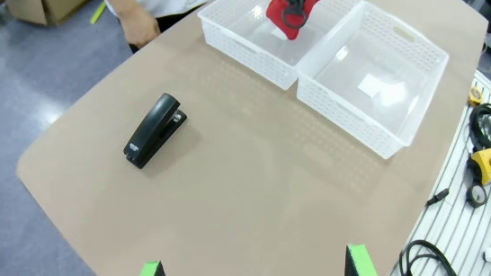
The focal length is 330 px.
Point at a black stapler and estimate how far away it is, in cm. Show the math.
Position in the image: (164, 119)
Endpoints: (128, 158), (178, 102)
Size in pixels = √((178 − 128)² + (158 − 102)²) = 75 px
Physical size ≈ 11.6 cm
Depth = focal length × physical size / size in pixels = 330 × 11.6 / 75 = 51.0 cm
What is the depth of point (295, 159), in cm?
51.2
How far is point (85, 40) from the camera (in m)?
1.889
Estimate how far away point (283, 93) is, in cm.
56.6
